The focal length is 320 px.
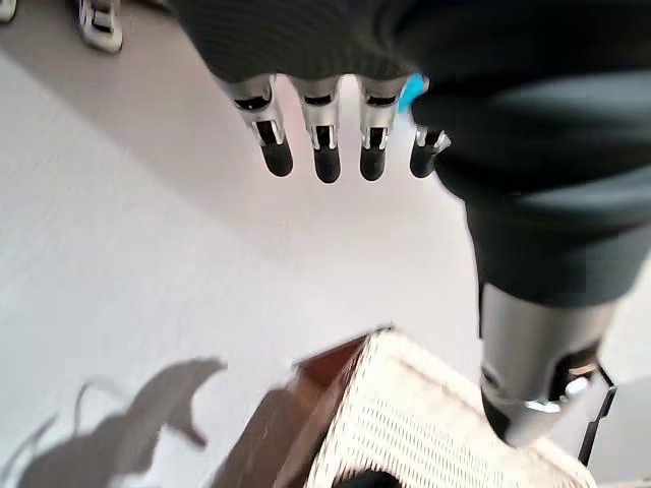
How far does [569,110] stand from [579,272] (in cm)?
3.3

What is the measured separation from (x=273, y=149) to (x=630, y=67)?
142mm

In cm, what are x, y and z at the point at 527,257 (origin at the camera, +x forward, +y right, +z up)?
(6.6, 4.0, 0.1)

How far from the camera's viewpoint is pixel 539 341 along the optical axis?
0.077m

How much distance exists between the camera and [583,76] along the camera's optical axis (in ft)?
0.146

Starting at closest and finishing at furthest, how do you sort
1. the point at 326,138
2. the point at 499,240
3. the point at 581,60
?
the point at 581,60
the point at 499,240
the point at 326,138

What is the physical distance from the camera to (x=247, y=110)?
13.0 centimetres

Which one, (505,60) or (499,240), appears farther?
(499,240)

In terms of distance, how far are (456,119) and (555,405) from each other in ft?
0.269

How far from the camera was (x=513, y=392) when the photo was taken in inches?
3.57

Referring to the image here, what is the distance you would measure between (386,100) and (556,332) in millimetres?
112

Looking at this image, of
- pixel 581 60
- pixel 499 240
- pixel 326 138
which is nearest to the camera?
pixel 581 60

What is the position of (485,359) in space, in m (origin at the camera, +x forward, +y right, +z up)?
(0.095, 0.046, -0.029)

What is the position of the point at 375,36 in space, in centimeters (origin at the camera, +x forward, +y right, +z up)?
(6.0, 0.8, 4.3)

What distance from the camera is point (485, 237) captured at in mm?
70

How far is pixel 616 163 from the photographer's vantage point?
0.050m

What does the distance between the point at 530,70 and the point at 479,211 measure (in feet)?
0.084

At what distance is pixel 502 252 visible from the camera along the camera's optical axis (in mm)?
69

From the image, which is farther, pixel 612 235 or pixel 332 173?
pixel 332 173

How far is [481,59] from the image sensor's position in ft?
0.161

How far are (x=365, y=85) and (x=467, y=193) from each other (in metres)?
0.083

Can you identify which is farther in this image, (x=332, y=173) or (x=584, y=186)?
(x=332, y=173)

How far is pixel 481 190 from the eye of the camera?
0.200ft
